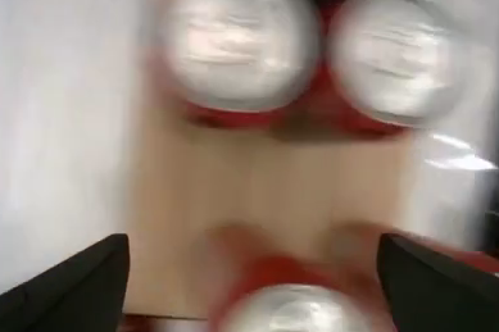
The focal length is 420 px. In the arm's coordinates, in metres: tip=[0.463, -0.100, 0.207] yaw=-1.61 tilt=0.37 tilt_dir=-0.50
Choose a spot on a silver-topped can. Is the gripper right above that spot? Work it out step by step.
Silver-topped can: pixel (240, 35)
Going straight down, the gripper lands at: (184, 203)
Offset right in the image: about 0.008 m
Offset up in the image: about 0.070 m
Image right, in the arm's axes = (cos(yaw), sin(yaw)) = (cos(-1.61), sin(-1.61)) = (-0.039, -0.999)
Image up, in the arm's axes = (-sin(yaw), cos(yaw)) = (0.999, -0.039)
Move = offset right * image right + offset up * image up = 0.008 * (-0.039, -0.999) + 0.070 * (0.999, -0.039) = (0.070, -0.011) m
Goal = tip + move = (0.463, -0.100) + (0.070, -0.011) = (0.533, -0.111) m
Distance to move = sqrt(0.070^2 + (-0.011)^2) = 0.071 m
Lined up (within 0.02 m)? 0.071 >= 0.02, so no
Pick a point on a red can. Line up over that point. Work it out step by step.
Red can: pixel (389, 85)
Going straight down, the gripper lands at: (184, 203)
Offset right in the image: about 0.068 m
Offset up in the image: about 0.055 m
Image right, in the arm's axes = (cos(yaw), sin(yaw)) = (cos(-1.61), sin(-1.61)) = (-0.039, -0.999)
Image up, in the arm's axes = (-sin(yaw), cos(yaw)) = (0.999, -0.039)
Move = offset right * image right + offset up * image up = 0.068 * (-0.039, -0.999) + 0.055 * (0.999, -0.039) = (0.052, -0.070) m
Goal = tip + move = (0.463, -0.100) + (0.052, -0.070) = (0.515, -0.170) m
Distance to move = sqrt(0.052^2 + (-0.070)^2) = 0.087 m
Already lined up (within 0.02 m)? 0.087 >= 0.02, so no
